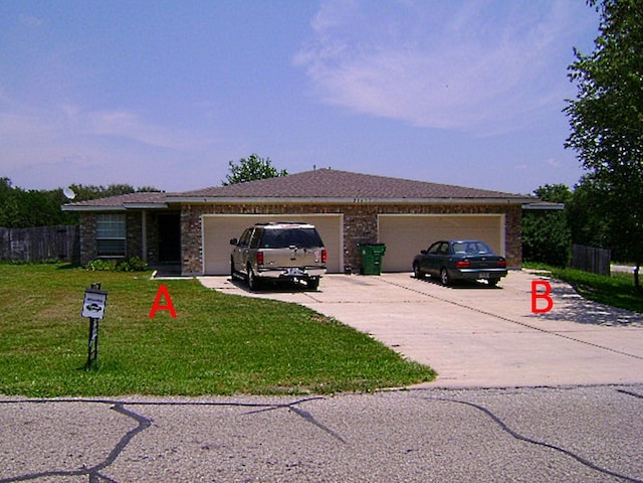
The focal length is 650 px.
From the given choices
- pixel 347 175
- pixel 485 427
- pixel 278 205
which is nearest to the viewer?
pixel 485 427

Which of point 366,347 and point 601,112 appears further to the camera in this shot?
point 601,112

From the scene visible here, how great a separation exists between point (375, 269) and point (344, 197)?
2757 millimetres

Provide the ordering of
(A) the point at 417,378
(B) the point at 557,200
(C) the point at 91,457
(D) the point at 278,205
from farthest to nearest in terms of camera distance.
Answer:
(B) the point at 557,200 → (D) the point at 278,205 → (A) the point at 417,378 → (C) the point at 91,457

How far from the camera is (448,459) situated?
510cm

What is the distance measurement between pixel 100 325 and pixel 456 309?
7.54m

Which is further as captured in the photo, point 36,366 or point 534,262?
point 534,262

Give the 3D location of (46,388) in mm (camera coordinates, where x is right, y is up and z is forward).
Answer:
(-3020, -1618, 7102)

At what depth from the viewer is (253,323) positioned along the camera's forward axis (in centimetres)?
1180

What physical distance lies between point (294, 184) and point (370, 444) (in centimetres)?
1982

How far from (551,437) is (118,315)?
9.37 m

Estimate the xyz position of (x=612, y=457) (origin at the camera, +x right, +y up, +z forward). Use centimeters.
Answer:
(233, -173, 518)

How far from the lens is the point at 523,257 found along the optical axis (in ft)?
101

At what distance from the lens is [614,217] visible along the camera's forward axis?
18484 mm

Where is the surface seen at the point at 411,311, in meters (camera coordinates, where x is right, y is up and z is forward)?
(1.95, -1.51, 14.00)

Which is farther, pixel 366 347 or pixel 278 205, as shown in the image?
pixel 278 205

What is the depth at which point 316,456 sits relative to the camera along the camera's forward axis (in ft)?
16.9

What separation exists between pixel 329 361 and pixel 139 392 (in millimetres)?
2675

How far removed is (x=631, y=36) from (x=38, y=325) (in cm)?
1503

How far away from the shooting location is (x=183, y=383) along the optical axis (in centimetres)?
739

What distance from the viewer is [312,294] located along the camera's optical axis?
17.1m

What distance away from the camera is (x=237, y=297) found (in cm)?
1574

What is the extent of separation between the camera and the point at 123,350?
923 centimetres
